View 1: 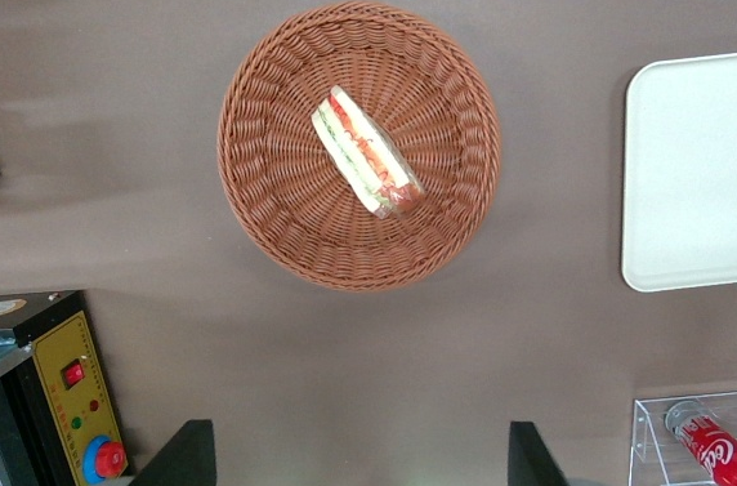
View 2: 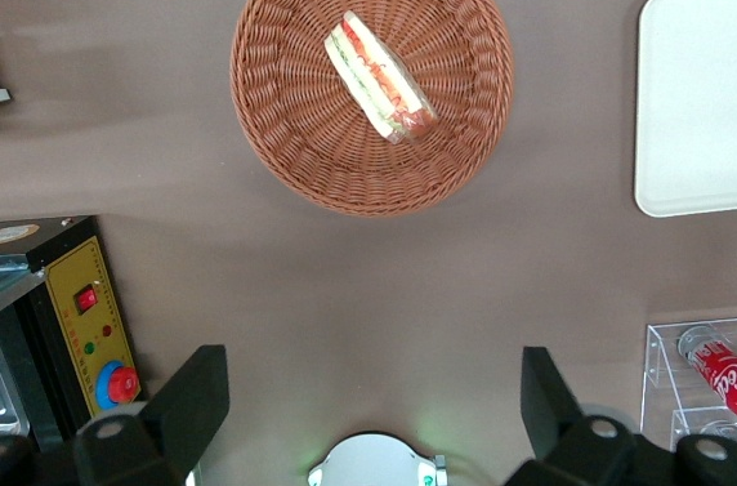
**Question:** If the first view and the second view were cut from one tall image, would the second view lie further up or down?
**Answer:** down

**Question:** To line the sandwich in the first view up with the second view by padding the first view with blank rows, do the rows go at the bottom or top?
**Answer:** bottom

